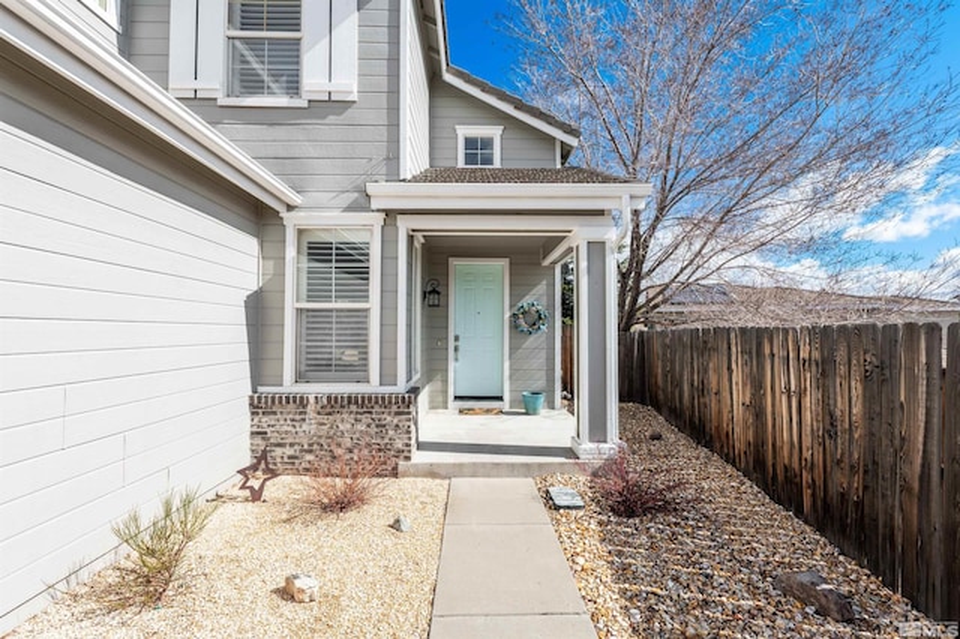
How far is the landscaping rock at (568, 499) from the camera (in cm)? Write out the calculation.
Endpoints: (547, 498), (582, 498)
Physical size ~ 32.0 cm
Size in pixels = 582 - 547 = 35 px
Focal length ~ 470 px
Depth = focal length * physical size / size in pixels = 470 * 32.0 / 35 = 429.7 cm
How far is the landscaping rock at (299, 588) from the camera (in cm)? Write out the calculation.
Endpoints: (284, 588), (318, 588)
Physical size ~ 20.9 cm
Size in pixels = 318 - 284 = 34 px
Depth = focal length * physical size / size in pixels = 470 * 20.9 / 34 = 288.9 cm
